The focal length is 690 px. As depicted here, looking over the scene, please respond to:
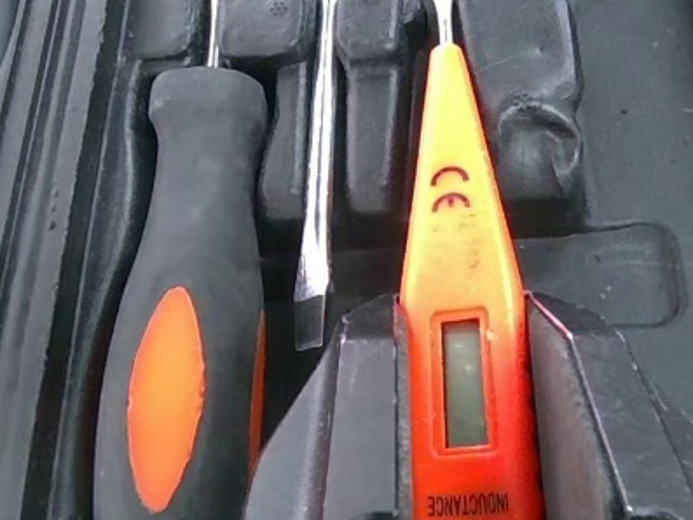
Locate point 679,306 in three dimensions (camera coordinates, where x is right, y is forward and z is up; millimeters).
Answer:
(56, 111, -8)

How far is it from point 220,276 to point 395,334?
3.8cm

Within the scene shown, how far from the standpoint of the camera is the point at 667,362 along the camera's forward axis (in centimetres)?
10.8

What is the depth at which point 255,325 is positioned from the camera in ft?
0.37

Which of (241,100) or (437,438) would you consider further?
(241,100)

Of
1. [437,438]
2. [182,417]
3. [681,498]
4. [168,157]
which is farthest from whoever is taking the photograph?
[168,157]

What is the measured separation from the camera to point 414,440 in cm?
8.1

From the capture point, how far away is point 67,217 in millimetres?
118

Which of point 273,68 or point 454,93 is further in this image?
point 273,68

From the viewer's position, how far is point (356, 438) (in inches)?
2.64

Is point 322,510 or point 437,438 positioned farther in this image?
point 437,438

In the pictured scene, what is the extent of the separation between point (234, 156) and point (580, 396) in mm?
75

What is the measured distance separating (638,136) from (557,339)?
6.3 centimetres

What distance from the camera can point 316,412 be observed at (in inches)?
2.88

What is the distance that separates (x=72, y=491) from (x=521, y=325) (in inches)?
2.82

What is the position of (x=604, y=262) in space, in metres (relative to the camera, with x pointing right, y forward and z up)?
(0.045, 0.117, 0.000)

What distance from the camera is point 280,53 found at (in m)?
0.13

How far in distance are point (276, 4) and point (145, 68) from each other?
1.08 inches

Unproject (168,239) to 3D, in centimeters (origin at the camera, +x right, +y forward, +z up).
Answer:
(-2.9, 11.4, 0.3)

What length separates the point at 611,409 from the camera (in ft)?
0.22

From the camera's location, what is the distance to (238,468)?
10.1cm

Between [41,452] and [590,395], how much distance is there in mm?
82

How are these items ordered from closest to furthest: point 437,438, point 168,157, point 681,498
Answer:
point 681,498
point 437,438
point 168,157
